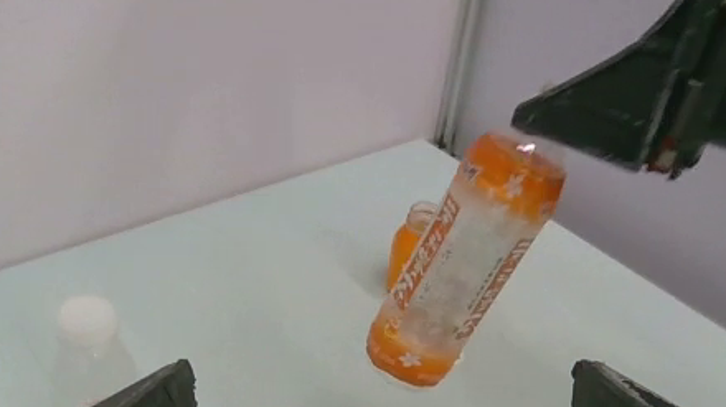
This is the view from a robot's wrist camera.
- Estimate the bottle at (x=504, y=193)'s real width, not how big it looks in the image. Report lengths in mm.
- 60 millimeters
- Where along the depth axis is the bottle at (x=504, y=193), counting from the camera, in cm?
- 38.2 centimeters
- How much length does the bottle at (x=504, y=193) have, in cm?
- 18.3 centimeters
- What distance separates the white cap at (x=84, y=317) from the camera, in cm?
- 37.7 centimeters
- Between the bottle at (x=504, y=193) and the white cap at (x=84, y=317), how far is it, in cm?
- 25.8 centimeters
